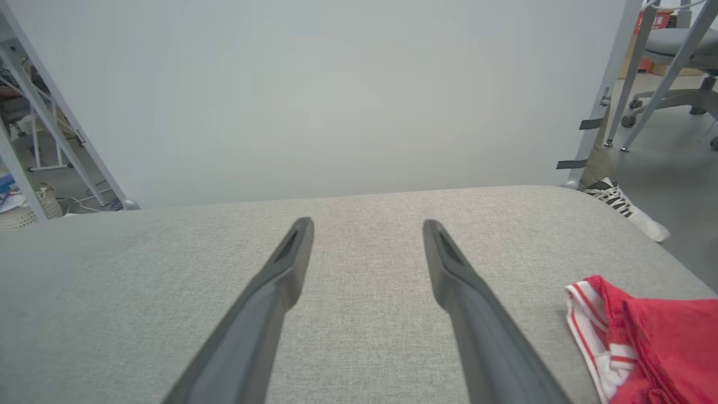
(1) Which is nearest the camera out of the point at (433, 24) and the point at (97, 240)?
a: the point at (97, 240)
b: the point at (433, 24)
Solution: a
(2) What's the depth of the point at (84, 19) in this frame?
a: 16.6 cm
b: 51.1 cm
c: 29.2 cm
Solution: b
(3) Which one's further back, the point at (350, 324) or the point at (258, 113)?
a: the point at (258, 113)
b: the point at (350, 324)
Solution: a
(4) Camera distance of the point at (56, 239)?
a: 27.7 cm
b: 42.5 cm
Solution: b
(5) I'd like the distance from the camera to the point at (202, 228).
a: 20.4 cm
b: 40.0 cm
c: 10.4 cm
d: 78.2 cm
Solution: b
